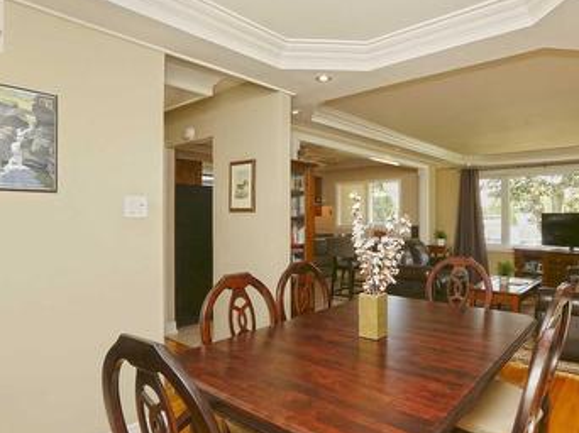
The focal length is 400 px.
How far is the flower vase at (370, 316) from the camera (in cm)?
172.9
